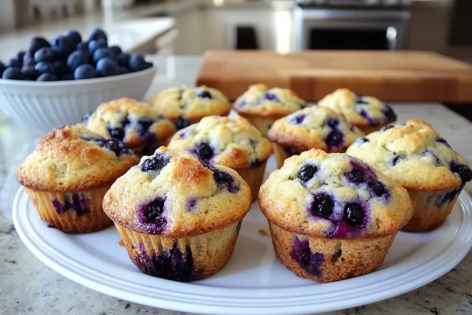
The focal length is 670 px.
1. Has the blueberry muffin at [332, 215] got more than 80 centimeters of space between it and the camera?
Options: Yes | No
No
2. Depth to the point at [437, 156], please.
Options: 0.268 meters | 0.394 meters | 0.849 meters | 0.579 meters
0.394 meters
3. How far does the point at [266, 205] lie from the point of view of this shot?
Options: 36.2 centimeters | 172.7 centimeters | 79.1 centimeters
36.2 centimeters
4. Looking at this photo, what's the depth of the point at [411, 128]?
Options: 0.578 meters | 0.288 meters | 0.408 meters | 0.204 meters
0.408 meters
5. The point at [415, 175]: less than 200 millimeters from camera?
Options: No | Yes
No
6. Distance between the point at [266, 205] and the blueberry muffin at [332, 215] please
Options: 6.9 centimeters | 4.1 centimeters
4.1 centimeters
